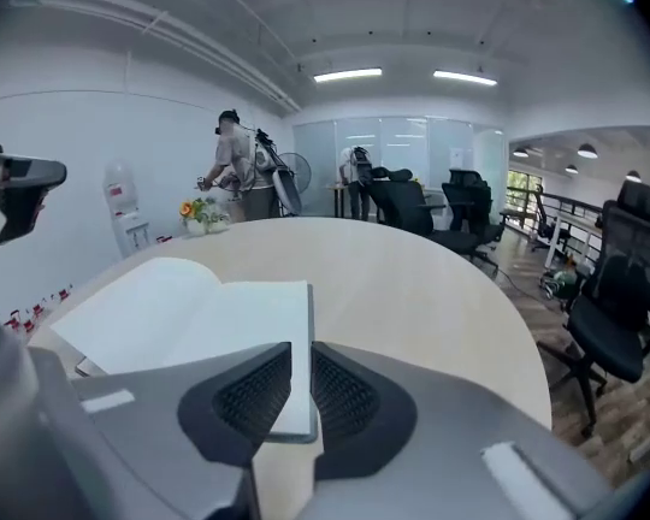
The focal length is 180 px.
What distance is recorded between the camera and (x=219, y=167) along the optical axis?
1.299 m

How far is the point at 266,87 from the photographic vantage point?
2.335 m

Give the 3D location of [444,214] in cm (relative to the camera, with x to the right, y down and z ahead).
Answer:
(226.1, -82.6, 307.5)

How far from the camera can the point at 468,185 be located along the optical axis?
1.347m

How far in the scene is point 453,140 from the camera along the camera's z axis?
3.260 m

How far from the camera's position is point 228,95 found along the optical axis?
204.9cm

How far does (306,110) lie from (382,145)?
2.019 meters

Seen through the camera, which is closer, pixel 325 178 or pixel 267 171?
pixel 267 171

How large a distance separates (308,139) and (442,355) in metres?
4.899

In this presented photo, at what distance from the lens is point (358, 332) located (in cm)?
20.7

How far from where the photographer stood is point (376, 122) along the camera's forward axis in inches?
137.22

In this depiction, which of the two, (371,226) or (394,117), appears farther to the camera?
(394,117)

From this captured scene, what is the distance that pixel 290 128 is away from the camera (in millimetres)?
3885

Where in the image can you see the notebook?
(199, 311)

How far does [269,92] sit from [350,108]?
1.927 m

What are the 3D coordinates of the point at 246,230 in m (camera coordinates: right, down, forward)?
(-0.290, -0.109, 0.623)

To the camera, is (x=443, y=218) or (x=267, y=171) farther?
(x=443, y=218)

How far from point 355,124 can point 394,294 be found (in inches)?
182.52
